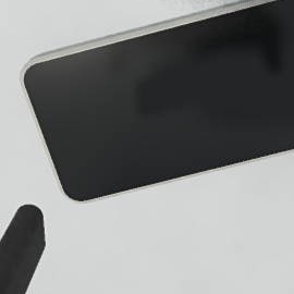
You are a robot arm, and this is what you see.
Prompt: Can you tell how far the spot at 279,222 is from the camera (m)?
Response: About 0.291 m.

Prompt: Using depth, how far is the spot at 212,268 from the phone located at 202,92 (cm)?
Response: Close to 9.1 cm.

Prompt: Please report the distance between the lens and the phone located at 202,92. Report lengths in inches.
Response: Somewhere near 10.3 in.

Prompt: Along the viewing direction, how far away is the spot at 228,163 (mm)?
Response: Maybe 273 mm.

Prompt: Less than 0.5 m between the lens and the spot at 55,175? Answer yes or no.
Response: Yes.

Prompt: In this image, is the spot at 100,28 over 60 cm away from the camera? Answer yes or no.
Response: No.

